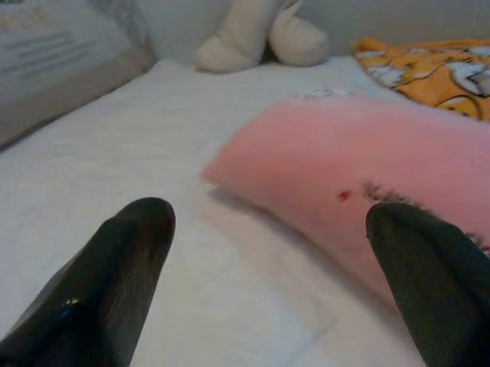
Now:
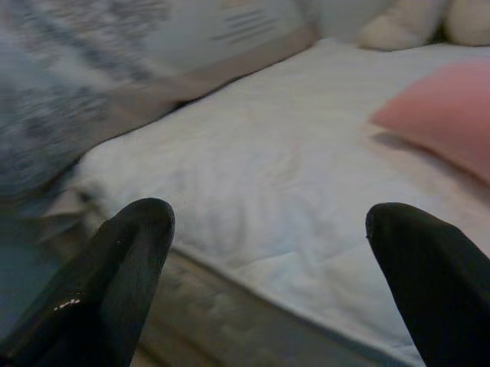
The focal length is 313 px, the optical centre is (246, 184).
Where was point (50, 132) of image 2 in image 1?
out of view
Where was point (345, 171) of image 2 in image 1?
[176, 261]
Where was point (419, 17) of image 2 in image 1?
[247, 39]
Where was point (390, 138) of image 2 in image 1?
[229, 195]
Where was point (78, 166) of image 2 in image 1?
out of view
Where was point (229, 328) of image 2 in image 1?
out of view
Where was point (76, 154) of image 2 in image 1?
out of view
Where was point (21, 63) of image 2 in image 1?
out of view
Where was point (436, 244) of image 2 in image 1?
on the gripper
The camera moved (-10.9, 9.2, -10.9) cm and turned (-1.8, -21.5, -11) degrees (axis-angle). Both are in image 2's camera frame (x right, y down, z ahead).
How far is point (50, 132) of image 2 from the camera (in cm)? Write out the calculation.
Same point in image 1: out of view, so can't triangulate
Estimated depth: about 56.5 cm
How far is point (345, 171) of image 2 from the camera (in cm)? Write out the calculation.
Same point in image 1: (176, 261)
Lens distortion: small
With the camera's turn undone = (176, 261) rotated by (1.8, 21.5, 11) degrees = (282, 246)
Shift in y = 246 - 171 = 75 px
Pixels from centre = 246 - 184 = 62 px
Depth = (focal length * move down - pixels from centre * move ahead) / shift = (313 * 9.2 - 62 * (-10.9)) / 75 = (2879.6 - (-675.8)) / 75 = 3555.4 / 75 = 47.4 cm
